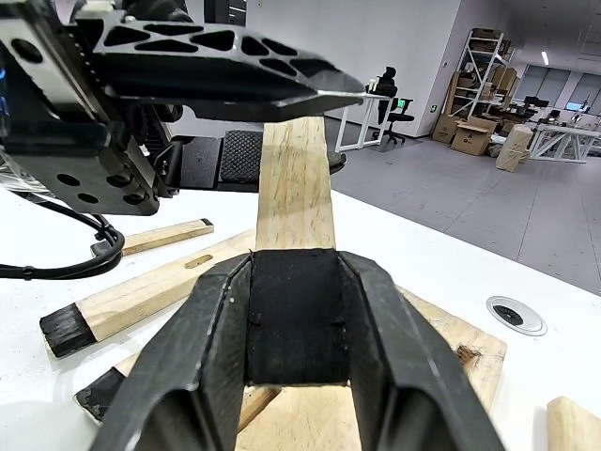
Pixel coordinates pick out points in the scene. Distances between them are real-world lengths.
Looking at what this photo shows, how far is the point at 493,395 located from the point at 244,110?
0.801 feet

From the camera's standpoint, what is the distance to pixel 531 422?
21.5 centimetres

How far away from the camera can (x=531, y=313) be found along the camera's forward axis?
0.327 metres

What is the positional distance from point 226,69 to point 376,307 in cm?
7.5

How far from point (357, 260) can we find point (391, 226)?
0.402 m

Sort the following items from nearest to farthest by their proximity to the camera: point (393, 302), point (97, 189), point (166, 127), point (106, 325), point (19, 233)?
1. point (393, 302)
2. point (97, 189)
3. point (166, 127)
4. point (106, 325)
5. point (19, 233)

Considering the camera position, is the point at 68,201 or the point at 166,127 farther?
the point at 166,127

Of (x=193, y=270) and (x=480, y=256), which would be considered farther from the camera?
(x=480, y=256)

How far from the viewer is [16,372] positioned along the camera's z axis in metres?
0.200

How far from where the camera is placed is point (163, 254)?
337 millimetres

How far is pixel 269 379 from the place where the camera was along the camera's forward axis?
0.079m

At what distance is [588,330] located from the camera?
1.026ft

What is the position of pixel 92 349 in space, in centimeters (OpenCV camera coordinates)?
(-16.2, 8.4, 22.4)

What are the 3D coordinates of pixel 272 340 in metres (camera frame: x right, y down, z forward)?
(-0.007, 0.028, 0.083)

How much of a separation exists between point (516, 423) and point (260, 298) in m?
0.247

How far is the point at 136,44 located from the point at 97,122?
2.6cm

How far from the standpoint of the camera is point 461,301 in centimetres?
33.1

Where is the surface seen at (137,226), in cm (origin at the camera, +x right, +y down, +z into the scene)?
(-21.4, -2.1, 38.1)

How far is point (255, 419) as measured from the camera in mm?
169

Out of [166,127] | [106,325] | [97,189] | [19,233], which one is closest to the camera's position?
[97,189]

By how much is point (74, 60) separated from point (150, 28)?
0.082ft

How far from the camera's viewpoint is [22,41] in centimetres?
7.0

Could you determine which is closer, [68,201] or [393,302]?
[393,302]
